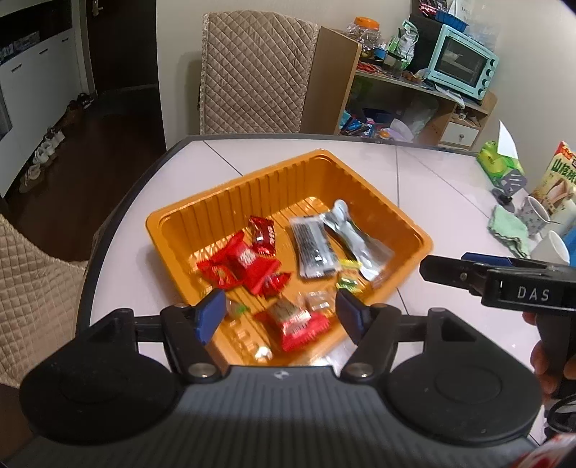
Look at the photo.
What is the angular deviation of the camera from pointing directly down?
39°
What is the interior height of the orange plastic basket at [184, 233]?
6.5cm
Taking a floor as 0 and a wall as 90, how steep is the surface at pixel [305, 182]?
74°
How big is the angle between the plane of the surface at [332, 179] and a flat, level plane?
76°
